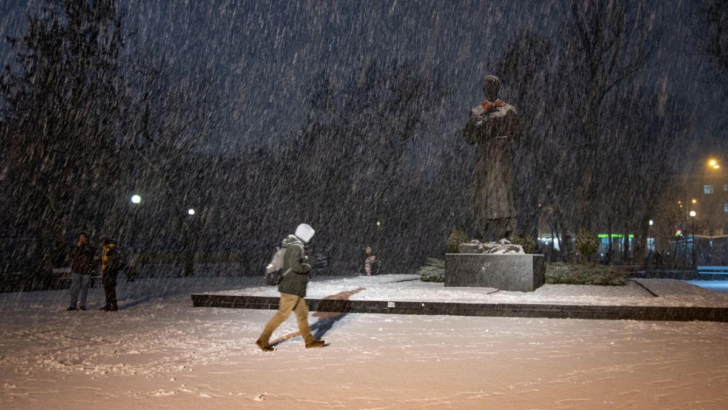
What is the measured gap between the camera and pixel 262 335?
7977 mm

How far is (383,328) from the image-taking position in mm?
10430

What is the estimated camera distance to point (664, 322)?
445 inches

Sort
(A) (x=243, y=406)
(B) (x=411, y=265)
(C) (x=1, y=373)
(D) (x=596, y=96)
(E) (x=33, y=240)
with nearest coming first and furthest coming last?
(A) (x=243, y=406) → (C) (x=1, y=373) → (E) (x=33, y=240) → (D) (x=596, y=96) → (B) (x=411, y=265)

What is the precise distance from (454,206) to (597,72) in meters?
21.7

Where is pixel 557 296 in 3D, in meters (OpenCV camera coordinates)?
(4.36, 2.05, 14.36)

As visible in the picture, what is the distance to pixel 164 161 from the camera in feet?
117

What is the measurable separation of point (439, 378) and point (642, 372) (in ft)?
7.25

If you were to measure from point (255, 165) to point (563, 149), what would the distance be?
26.6 metres

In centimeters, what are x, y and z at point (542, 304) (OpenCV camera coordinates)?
(335, 185, 1191)

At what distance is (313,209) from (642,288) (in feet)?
105

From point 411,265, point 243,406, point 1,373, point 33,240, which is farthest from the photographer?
point 411,265

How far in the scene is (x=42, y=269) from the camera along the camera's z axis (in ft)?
66.7

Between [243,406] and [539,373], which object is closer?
[243,406]

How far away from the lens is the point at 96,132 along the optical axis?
28.1 meters

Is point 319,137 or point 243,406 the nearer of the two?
point 243,406

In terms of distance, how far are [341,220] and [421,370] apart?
135 ft

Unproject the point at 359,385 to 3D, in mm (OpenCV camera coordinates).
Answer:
(-44, 1729, 6102)

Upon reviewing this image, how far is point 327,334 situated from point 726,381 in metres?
5.36

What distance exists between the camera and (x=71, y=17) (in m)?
26.7

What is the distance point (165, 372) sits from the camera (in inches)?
264

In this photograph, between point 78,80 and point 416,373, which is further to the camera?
point 78,80

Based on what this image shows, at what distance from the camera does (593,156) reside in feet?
94.3
